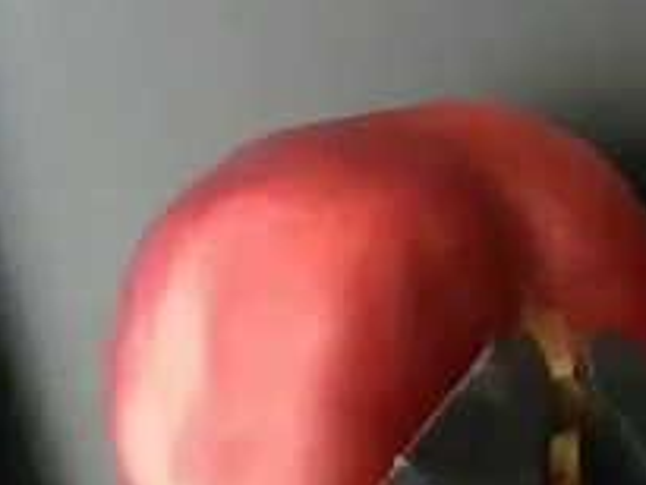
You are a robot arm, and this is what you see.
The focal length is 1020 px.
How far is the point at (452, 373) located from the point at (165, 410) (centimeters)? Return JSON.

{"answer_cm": 3.8}

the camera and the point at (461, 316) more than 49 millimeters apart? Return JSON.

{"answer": true}

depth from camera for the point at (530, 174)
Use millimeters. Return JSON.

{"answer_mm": 122}

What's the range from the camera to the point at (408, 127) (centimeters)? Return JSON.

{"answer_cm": 12.7}

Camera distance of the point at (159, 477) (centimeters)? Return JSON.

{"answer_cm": 13.0}

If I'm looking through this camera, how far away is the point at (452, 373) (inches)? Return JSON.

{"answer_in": 4.4}

